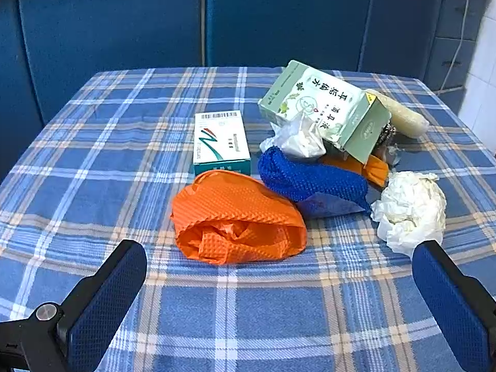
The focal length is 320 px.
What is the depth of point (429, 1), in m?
0.909
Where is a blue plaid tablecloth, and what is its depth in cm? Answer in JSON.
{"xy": [238, 339], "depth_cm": 15.9}
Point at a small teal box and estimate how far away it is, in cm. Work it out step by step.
Pixel: (221, 143)
Endpoints: (193, 143), (247, 142)
Size in the image = sqrt((247 - 193)**2 + (143 - 142)**2) = 54 px
Physical size ~ 5.0 cm
Depth = focal length * physical size / size in the image = 320 * 5.0 / 54 = 29.6 cm
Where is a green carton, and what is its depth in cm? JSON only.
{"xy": [326, 111], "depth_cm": 25.8}
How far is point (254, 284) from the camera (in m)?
0.193
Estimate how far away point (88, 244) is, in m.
0.200
